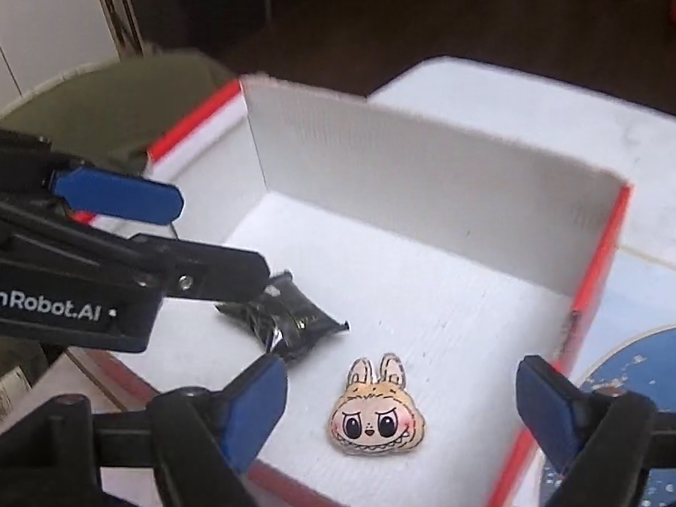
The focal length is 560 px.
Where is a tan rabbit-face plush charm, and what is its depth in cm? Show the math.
Location: (377, 418)
Edges: (330, 414), (412, 400)
Apparent size = sqrt((412 - 330)^2 + (414 - 400)^2) = 83 px
Physical size ≈ 4.6 cm
Distance from the camera = focal length * physical size / apparent size = 560 * 4.6 / 83 = 31.0 cm
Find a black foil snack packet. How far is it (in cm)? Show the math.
Location: (281, 317)
Edges: (261, 343), (303, 294)
Apparent size = sqrt((303 - 261)^2 + (343 - 294)^2) = 65 px
Physical size ≈ 4.1 cm
Distance from the camera = focal length * physical size / apparent size = 560 * 4.1 / 65 = 35.3 cm
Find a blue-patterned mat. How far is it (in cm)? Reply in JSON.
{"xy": [674, 364], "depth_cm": 33.0}
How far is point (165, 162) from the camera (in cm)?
35.0
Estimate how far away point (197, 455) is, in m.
0.071
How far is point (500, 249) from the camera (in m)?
0.375
